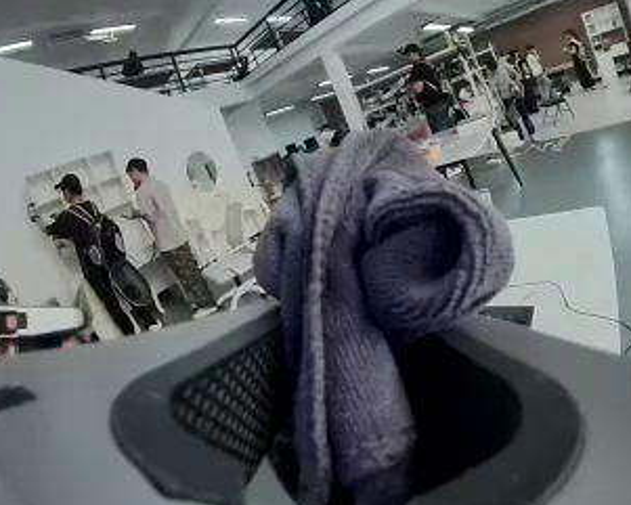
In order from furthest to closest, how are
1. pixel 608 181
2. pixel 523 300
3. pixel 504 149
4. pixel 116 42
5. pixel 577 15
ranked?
pixel 116 42, pixel 577 15, pixel 504 149, pixel 608 181, pixel 523 300

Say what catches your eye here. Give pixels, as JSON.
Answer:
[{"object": "cloth", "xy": [370, 254]}]

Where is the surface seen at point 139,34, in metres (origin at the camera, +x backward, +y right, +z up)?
(-6.442, -4.856, 5.291)

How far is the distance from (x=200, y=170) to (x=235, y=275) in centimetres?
222.8

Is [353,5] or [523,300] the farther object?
[353,5]

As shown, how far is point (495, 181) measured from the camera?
2.980 metres

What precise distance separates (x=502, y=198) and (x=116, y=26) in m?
8.872

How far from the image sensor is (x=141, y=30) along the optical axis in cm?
630.0

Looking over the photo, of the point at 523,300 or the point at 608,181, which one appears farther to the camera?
the point at 608,181

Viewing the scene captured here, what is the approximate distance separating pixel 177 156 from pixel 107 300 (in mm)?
2023

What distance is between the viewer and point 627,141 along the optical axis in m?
2.146

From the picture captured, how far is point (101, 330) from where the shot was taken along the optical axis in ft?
9.811

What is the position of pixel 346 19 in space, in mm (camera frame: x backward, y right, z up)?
(-3830, 413, 3440)

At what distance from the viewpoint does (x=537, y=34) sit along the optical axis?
405.9 centimetres

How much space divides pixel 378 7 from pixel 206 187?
11.795 feet

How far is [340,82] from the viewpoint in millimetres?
4628

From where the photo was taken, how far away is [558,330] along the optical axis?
44.8 centimetres

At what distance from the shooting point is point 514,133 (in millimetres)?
3890
